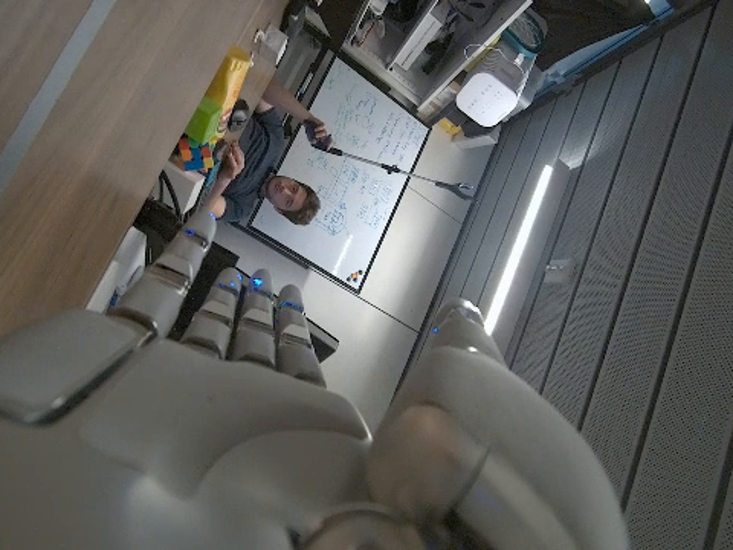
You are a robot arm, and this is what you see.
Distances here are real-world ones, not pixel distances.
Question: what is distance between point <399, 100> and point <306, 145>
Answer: 0.74 m

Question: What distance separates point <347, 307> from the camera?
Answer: 2.38 m

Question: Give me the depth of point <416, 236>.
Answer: 2.60 m

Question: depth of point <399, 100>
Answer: 2.32 m

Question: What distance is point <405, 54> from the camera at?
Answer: 2.22 m

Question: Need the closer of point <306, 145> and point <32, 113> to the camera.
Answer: Point <32, 113>

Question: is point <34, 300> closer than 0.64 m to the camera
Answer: Yes

